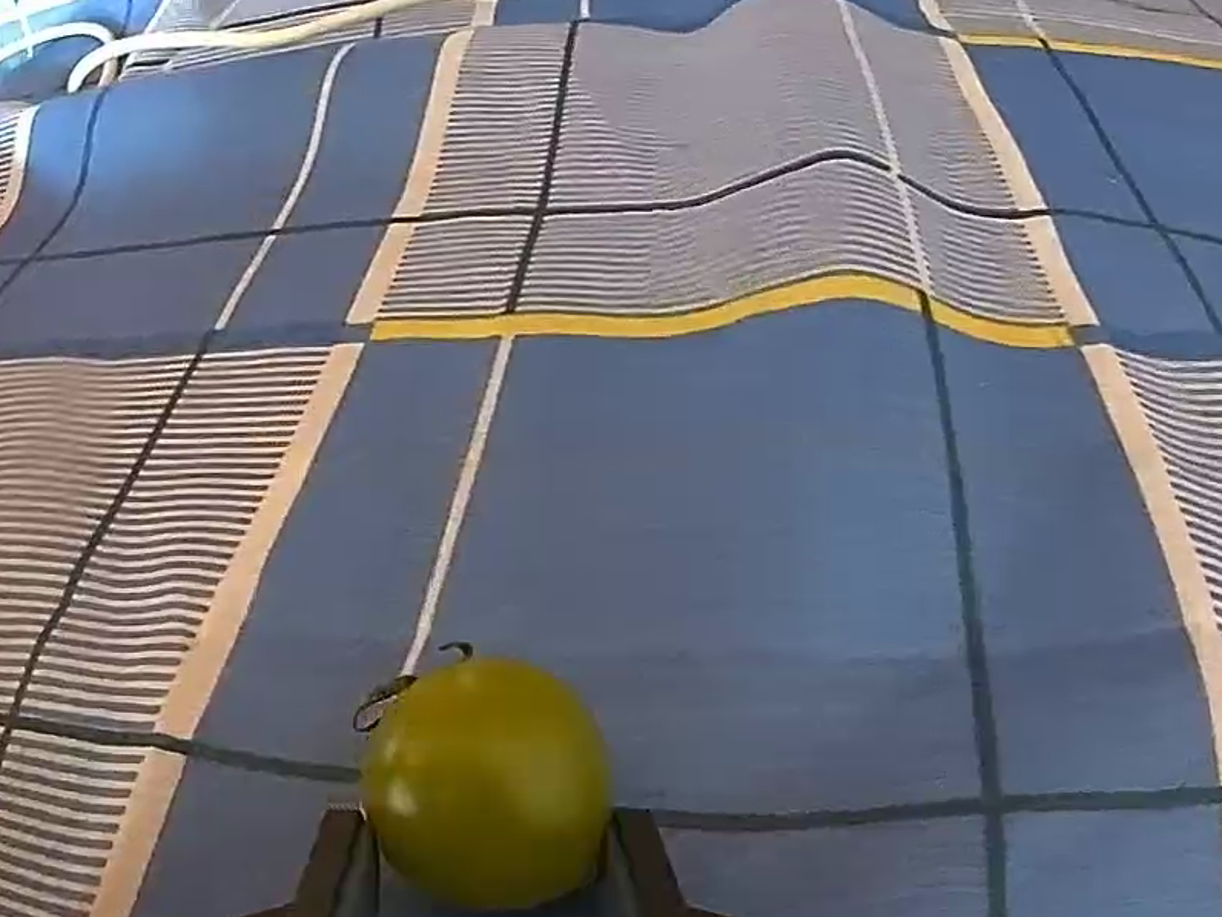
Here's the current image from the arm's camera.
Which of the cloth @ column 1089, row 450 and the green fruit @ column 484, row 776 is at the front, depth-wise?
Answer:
The green fruit is closer to the camera.
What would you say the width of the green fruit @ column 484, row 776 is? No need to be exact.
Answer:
3 centimeters or so.
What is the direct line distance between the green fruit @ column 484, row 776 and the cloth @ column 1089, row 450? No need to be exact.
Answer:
I'd say 13 centimeters.
